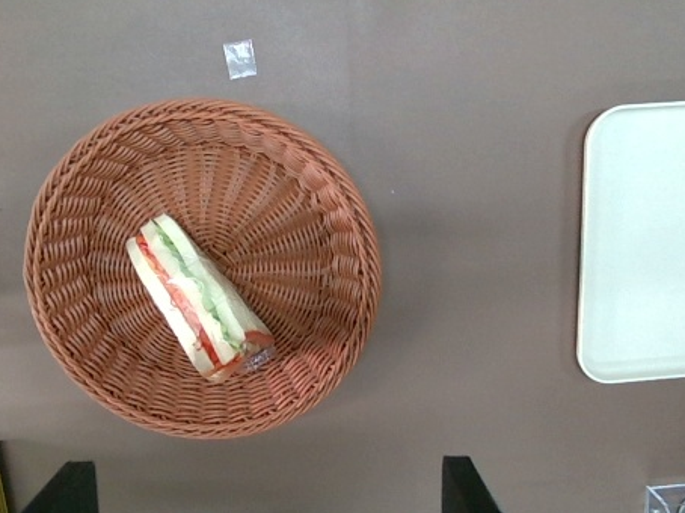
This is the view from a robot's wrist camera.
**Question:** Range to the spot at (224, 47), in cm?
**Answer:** 49.4 centimeters.

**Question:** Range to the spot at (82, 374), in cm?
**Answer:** 49.0 centimeters.

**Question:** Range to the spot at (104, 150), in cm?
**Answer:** 45.5 centimeters.

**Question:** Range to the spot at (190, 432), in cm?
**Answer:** 51.0 centimeters.

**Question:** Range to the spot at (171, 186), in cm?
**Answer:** 50.0 centimeters.

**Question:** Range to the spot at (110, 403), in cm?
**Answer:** 50.0 centimeters.

